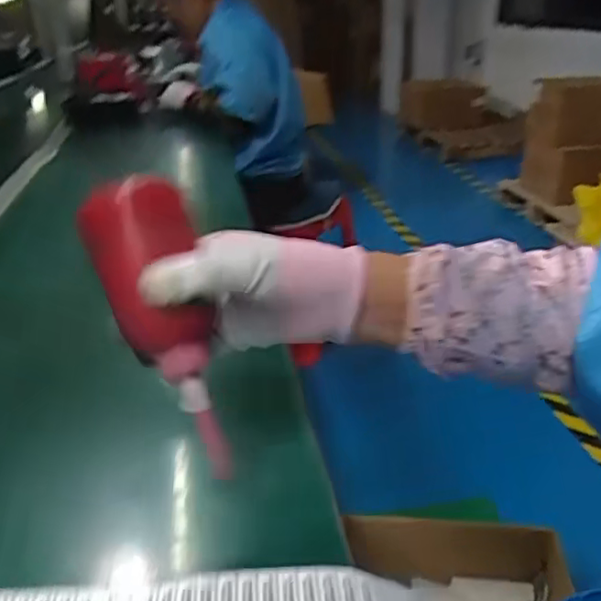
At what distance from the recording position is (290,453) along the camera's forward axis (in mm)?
520

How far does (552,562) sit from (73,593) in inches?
32.24

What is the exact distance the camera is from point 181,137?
1.821 metres

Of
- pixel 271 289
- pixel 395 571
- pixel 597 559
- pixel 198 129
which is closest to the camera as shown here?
pixel 271 289

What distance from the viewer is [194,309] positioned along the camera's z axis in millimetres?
347

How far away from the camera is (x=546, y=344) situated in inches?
14.93

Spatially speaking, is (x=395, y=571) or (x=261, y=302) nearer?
(x=261, y=302)

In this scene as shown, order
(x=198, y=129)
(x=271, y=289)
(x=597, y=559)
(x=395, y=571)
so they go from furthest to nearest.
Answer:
(x=198, y=129)
(x=395, y=571)
(x=597, y=559)
(x=271, y=289)

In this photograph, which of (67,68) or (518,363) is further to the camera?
(67,68)

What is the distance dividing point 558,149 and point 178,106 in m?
1.684

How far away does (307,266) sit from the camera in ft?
1.209

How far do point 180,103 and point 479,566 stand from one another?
1.425 meters

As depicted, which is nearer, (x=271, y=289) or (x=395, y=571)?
(x=271, y=289)

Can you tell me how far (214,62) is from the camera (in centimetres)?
171.6

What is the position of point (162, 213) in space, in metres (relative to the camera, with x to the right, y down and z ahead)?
(-0.079, -0.050, 0.353)

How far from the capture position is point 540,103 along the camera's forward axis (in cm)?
239.5

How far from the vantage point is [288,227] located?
1834mm

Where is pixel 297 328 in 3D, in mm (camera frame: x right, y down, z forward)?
(-2, 18, 384)

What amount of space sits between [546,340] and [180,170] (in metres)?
1.742

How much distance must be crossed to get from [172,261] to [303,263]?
0.258 feet

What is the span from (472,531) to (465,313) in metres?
0.756

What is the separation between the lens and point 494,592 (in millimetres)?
1022

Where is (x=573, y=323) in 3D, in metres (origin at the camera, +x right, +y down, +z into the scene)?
(0.166, 0.014, 0.374)
